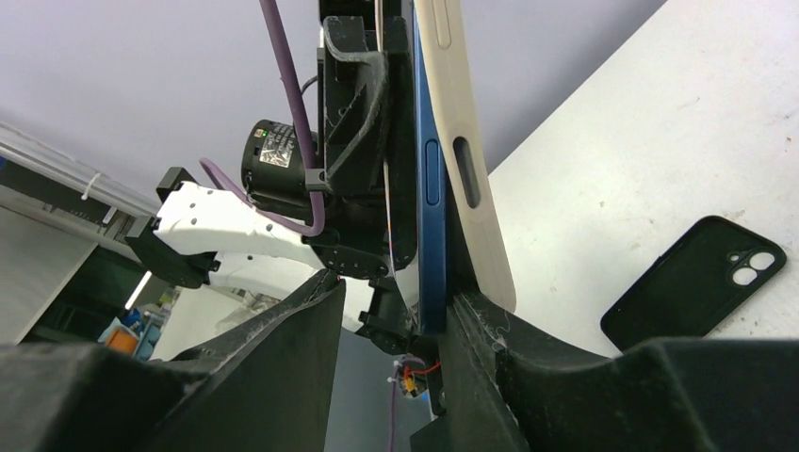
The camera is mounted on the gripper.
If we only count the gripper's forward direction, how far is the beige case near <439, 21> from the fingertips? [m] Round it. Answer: 0.02 meters
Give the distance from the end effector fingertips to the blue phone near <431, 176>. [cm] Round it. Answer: 5 centimeters
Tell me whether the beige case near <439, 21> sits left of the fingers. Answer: No
